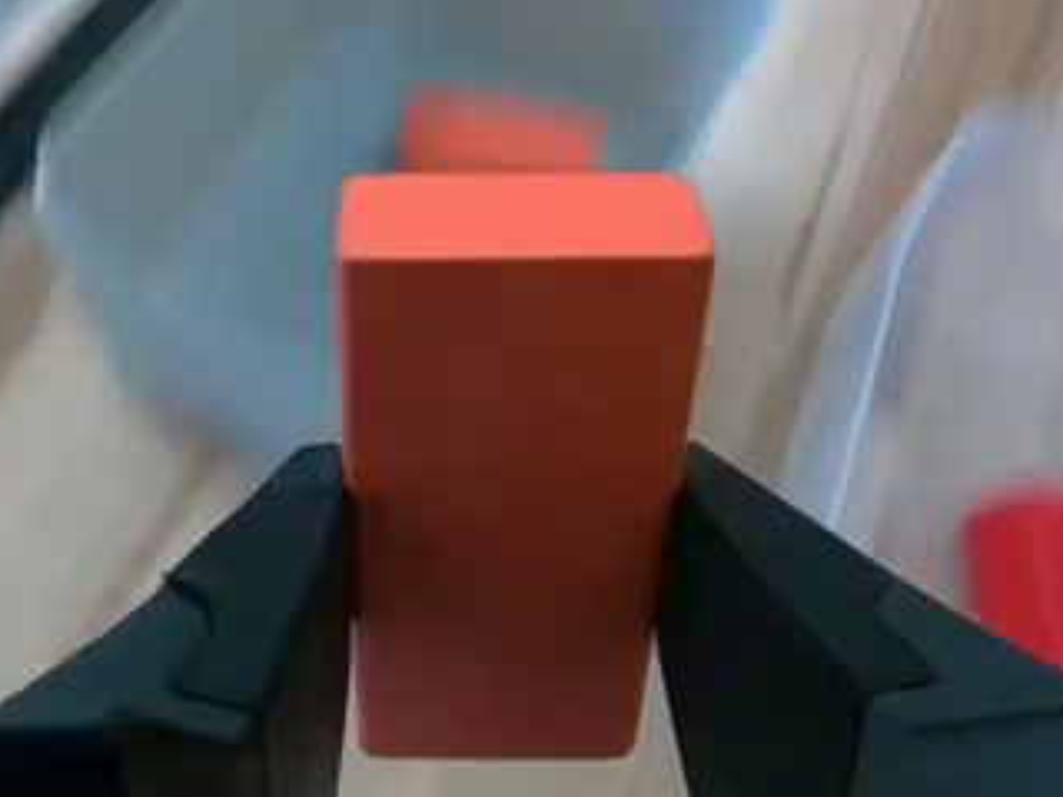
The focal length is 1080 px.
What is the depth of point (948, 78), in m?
0.422
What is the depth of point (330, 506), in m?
0.089
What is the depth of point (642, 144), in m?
0.377
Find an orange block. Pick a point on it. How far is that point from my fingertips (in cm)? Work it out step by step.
Where the fingertips would meet: at (503, 504), depth ≈ 11.0 cm
Orange block: at (523, 456), depth ≈ 9.0 cm
Ahead = object depth - fingertip depth = 9.0 - 11.0 = -2.0 cm
Right of the fingertips ≈ 0.0 cm
Down from the fingertips ≈ -0.7 cm
Total distance = √(ahead² + right² + down²) = √((-2.0)² + 0.0² + (-0.7)²) = 2.1 cm
